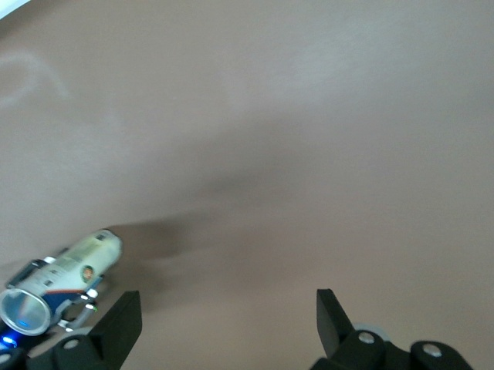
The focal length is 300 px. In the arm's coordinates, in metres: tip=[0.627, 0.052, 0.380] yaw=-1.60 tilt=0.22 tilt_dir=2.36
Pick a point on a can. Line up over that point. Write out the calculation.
Can: pixel (29, 304)
Where the gripper would land: (273, 160)
Offset right in the picture ≈ -0.318 m
Offset up in the picture ≈ -0.162 m
Picture right, in the arm's axes = (cos(yaw), sin(yaw)) = (cos(-1.60), sin(-1.60)) = (-0.029, -1.000)
Picture up, in the arm's axes = (-sin(yaw), cos(yaw)) = (1.000, -0.029)
Move = offset right * picture right + offset up * picture up = -0.318 * (-0.029, -1.000) + (-0.162) * (1.000, -0.029) = (-0.153, 0.323) m
Target = tip + move = (0.627, 0.052) + (-0.153, 0.323) = (0.474, 0.375) m
Distance to move = sqrt((-0.153)^2 + 0.323^2) = 0.357 m
Lined up before the move (within 0.02 m)? 0.357 >= 0.02, so no
